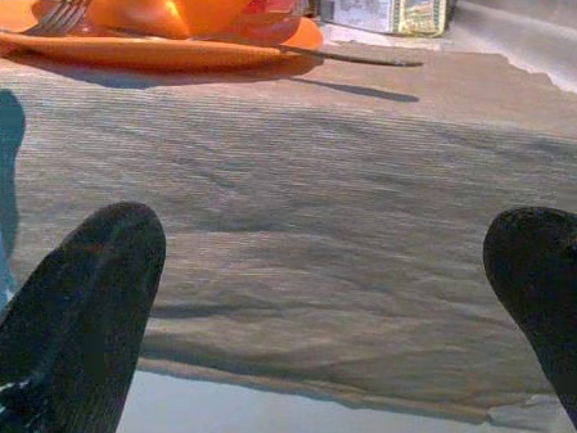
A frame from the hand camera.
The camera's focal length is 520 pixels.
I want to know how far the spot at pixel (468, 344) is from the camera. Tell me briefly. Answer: I'd estimate 302 mm.
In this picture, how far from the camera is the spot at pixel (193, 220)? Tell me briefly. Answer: 275 mm.
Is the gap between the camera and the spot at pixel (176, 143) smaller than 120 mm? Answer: No
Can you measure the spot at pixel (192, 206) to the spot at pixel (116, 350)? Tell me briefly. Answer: approx 198 mm
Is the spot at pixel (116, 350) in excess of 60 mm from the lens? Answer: Yes
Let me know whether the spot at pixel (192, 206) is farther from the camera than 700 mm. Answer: No
